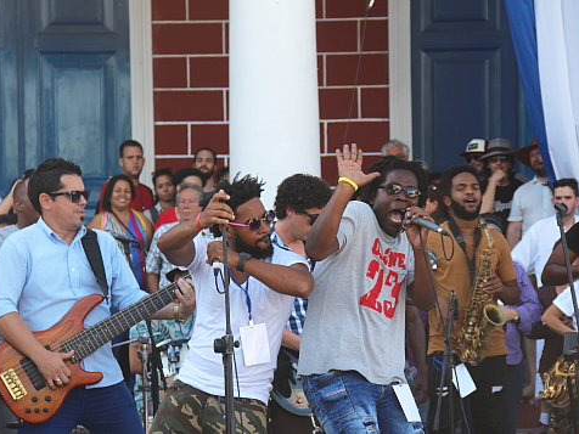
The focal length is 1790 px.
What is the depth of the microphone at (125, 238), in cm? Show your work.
Opposite edges: (107, 231), (139, 242)
Physical size across the line of sight ~ 22.9 cm
Size in the image = sqrt((139 - 107)**2 + (242 - 231)**2) = 34 px
Distance = focal length * physical size / size in the image = 1790 * 22.9 / 34 = 1205.6 cm
